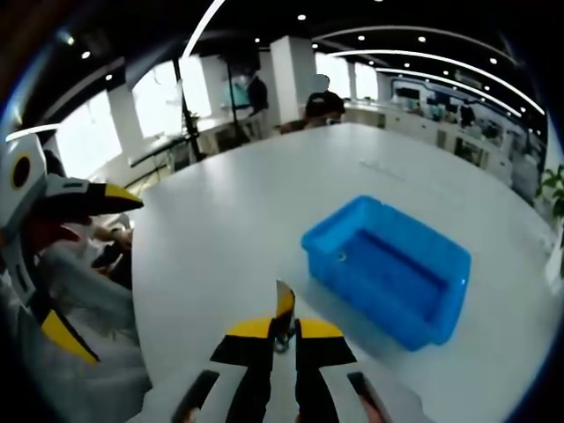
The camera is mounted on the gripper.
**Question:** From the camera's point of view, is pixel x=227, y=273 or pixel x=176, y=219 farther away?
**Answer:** pixel x=176, y=219

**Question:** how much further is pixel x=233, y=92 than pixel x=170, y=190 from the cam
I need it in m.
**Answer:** roughly 0.981 m

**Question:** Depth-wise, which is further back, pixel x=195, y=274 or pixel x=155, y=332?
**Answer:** pixel x=195, y=274

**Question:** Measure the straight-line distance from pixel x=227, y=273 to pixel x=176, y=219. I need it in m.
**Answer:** roughly 0.196 m

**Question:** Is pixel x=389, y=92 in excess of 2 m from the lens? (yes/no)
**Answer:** yes

